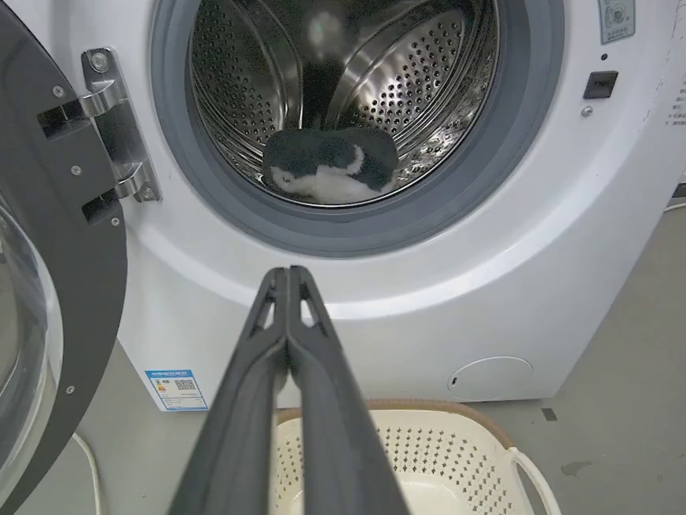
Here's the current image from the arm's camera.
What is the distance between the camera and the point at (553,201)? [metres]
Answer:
It's about 0.407 m away.
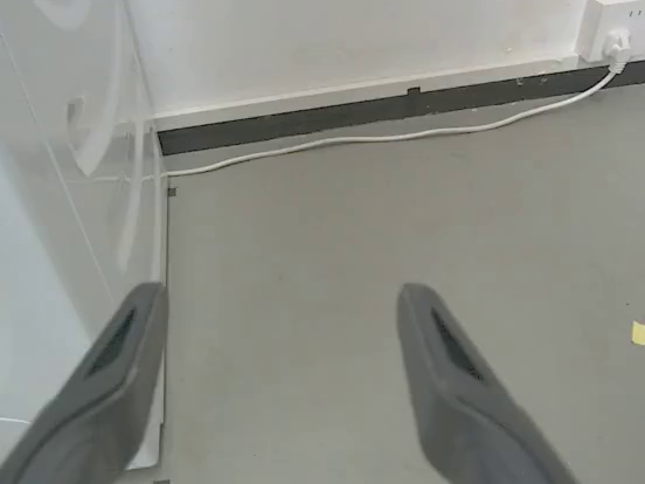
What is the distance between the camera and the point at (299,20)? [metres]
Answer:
It's about 0.797 m away.
